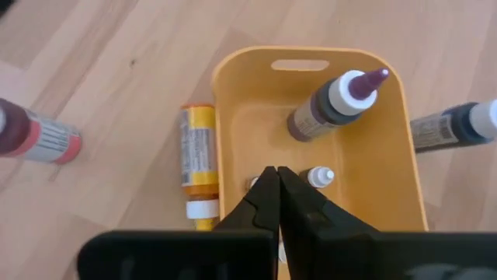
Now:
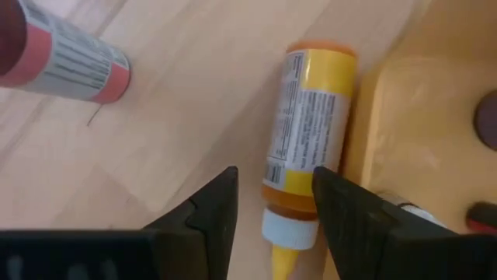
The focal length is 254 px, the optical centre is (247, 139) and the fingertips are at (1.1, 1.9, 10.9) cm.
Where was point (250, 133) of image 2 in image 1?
[168, 162]
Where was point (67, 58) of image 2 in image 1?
[46, 134]
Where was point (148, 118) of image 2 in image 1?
[97, 167]
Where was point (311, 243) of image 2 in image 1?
[218, 212]
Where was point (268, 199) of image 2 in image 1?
[187, 194]
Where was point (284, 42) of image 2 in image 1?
[180, 105]
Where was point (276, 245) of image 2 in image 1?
[197, 220]
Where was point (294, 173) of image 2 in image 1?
[196, 173]
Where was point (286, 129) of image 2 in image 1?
[187, 151]
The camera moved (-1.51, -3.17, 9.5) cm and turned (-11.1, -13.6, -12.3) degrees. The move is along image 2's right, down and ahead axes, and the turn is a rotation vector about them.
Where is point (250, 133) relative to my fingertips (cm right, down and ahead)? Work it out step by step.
Same point in image 1: (168, 162)
Lens distortion: small
With the camera's turn undone = (168, 162) rotated by (11.1, 13.6, 12.3) degrees = (232, 102)
Parallax in y = 102 - 133 = -31 px
Pixels from centre = 102 - 139 = -37 px
Depth = (focal length * move down - pixels from centre * move ahead) / parallax = (254 * (-3.17) - (-37) * 9.5) / (-31) = (-805.18 - (-351.5)) / (-31) = -453.68 / (-31) = 14.6 cm
Right of the camera = (x - centre x) * depth / focal length = (250 - 247) * 14.6 / 254 = 0.2 cm
Down from the camera = (y - centre y) * depth / focal length = (133 - 139) * 14.6 / 254 = -0.3 cm
Offset = (right, down, depth) - fingertips = (0.2, -0.3, 14.6) - (1.1, 1.9, 10.9) = (-0.9, -2.2, 3.7) cm
Would closing now pinch that exact spot? no
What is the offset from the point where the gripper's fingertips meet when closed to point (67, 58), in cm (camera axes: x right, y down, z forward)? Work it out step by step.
Same point in image 1: (46, 134)
Lens distortion: small
With the camera's turn undone = (46, 134) rotated by (11.1, 13.6, 12.3) degrees = (134, 56)
Parallax in x = 134 - 67 = 67 px
Pixels from centre = 134 - 247 = -113 px
Depth = (focal length * move right - pixels from centre * move ahead) / parallax = (254 * (-1.51) - (-113) * 9.5) / 67 = (-383.54 - (-1073.5)) / 67 = 689.96 / 67 = 10.3 cm
Right of the camera = (x - centre x) * depth / focal length = (67 - 247) * 10.3 / 254 = -7.3 cm
Down from the camera = (y - centre y) * depth / focal length = (58 - 139) * 10.3 / 254 = -3.3 cm
Offset = (right, down, depth) - fingertips = (-7.3, -3.3, 10.3) - (1.1, 1.9, 10.9) = (-8.4, -5.2, -0.6) cm
Would closing now pinch that exact spot? no
